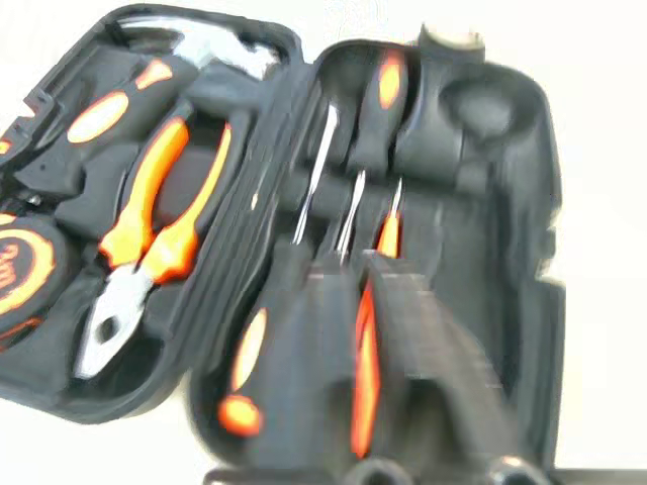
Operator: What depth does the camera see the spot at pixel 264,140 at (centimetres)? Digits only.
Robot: 20.6
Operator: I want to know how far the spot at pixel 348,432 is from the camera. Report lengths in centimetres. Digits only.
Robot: 7.4
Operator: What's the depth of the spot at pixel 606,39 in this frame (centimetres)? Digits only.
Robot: 25.7
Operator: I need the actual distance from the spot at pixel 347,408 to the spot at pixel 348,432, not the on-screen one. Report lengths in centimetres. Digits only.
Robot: 0.4
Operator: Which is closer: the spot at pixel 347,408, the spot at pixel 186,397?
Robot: spot at pixel 347,408
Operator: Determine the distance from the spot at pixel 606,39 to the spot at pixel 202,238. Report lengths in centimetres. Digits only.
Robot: 28.3
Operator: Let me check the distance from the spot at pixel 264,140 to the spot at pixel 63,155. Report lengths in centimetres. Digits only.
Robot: 10.5
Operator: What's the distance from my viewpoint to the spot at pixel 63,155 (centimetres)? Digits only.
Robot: 20.5
